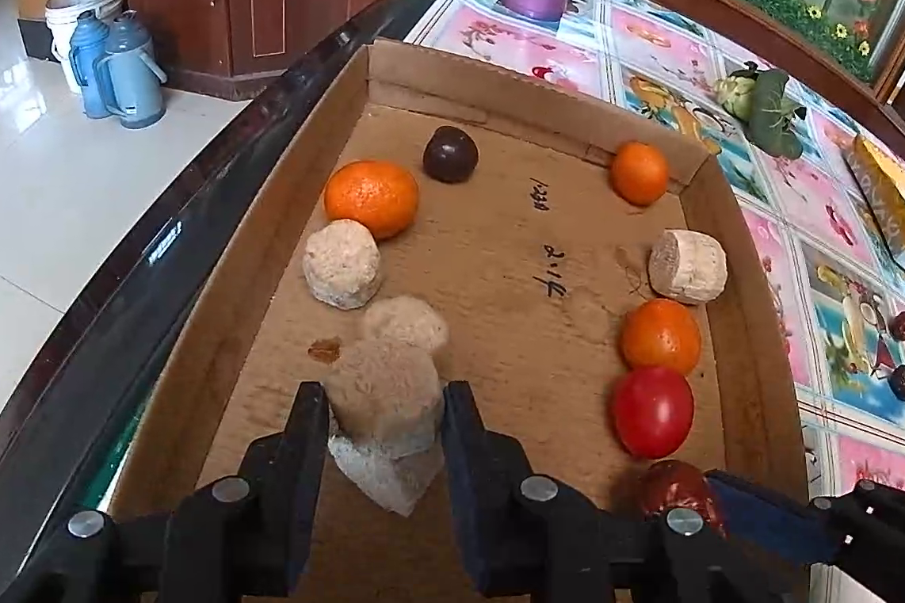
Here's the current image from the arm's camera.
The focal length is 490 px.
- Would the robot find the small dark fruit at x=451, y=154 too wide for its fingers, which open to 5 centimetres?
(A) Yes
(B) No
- (B) No
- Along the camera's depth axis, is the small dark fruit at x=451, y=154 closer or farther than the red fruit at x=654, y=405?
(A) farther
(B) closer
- (A) farther
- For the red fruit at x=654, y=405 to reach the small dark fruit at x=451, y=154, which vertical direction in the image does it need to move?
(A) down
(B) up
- (B) up
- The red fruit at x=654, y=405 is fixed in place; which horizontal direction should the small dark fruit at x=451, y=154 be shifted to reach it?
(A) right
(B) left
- (A) right
